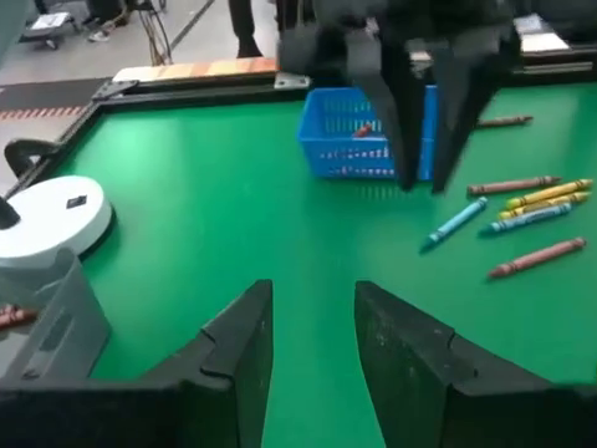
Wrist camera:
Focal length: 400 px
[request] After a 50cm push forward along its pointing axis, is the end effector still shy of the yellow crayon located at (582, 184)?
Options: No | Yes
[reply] No
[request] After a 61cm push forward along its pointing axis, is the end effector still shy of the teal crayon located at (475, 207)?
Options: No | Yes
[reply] No
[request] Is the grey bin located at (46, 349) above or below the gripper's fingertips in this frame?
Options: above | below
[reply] below
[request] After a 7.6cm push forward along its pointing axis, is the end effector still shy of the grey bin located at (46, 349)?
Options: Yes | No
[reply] Yes
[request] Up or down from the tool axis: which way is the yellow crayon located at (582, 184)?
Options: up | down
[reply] down
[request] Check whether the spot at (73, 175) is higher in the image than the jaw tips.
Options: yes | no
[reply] yes
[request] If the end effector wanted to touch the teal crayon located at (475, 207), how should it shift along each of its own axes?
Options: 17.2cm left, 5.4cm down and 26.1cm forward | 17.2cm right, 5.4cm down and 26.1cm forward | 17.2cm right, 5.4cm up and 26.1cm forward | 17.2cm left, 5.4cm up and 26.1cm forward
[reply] 17.2cm right, 5.4cm down and 26.1cm forward
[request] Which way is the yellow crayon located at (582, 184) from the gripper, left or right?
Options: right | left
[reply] right
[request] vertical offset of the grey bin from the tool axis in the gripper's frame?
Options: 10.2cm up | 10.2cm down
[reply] 10.2cm down
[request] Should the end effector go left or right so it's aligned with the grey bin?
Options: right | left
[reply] left
